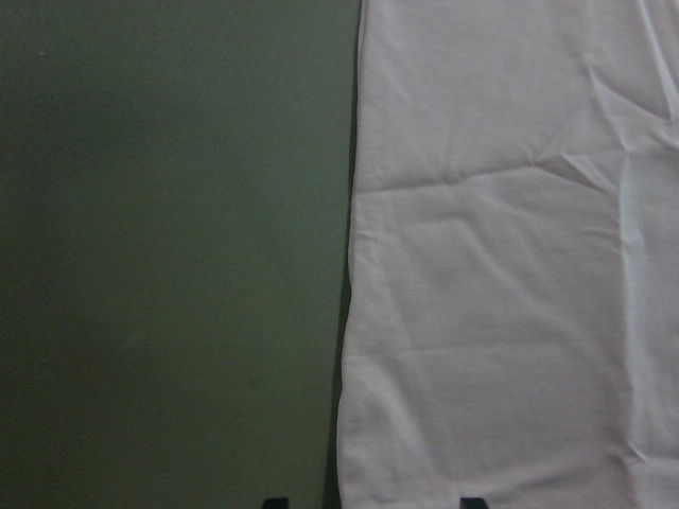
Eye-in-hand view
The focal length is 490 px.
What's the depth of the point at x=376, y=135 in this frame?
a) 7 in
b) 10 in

a) 7 in

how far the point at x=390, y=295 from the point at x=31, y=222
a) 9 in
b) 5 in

b) 5 in

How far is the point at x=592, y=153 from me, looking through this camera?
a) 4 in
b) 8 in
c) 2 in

b) 8 in

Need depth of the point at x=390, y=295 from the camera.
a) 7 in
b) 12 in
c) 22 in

a) 7 in

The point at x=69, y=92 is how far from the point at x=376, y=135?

4 in

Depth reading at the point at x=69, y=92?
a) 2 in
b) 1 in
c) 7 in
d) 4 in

c) 7 in

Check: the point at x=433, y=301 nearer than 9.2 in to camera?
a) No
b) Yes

b) Yes

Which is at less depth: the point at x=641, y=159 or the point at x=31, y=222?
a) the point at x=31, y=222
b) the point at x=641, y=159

a) the point at x=31, y=222

